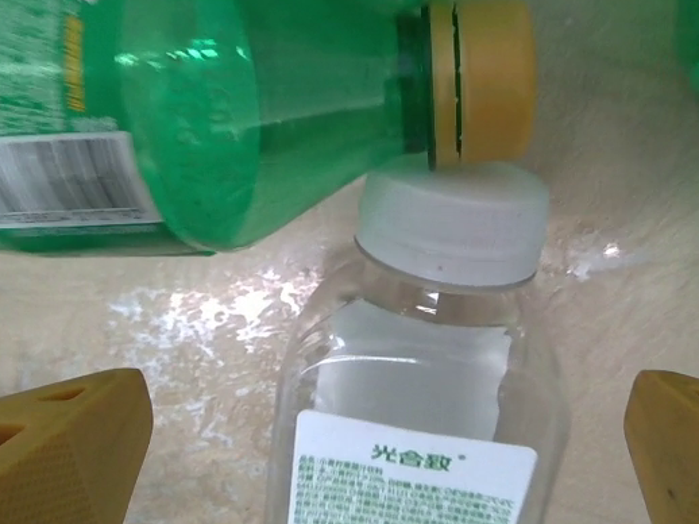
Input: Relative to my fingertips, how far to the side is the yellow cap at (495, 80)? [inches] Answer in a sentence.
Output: It comes to 0.7 inches to the right.
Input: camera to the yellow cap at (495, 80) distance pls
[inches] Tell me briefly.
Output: About 3.5 inches.
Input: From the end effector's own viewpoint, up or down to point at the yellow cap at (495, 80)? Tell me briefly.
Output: Should be up.
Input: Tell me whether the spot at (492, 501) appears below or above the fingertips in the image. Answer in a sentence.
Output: The spot at (492, 501) appears below the fingertips in the image.
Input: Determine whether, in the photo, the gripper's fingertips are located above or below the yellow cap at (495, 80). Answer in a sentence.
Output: The gripper's fingertips appear below the yellow cap at (495, 80) in the photo.
